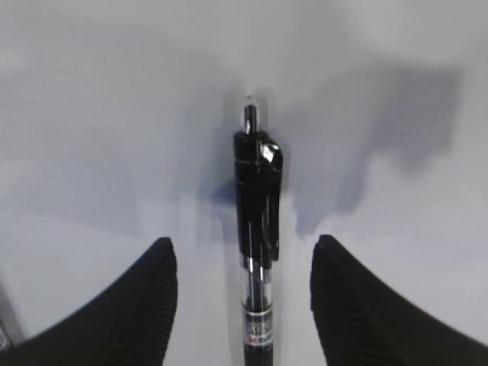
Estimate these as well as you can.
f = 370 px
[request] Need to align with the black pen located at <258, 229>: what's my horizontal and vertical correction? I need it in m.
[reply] Right: 0.006 meters and up: 0.003 meters.
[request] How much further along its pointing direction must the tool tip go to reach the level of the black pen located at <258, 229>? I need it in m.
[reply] Approx. 0.006 meters.
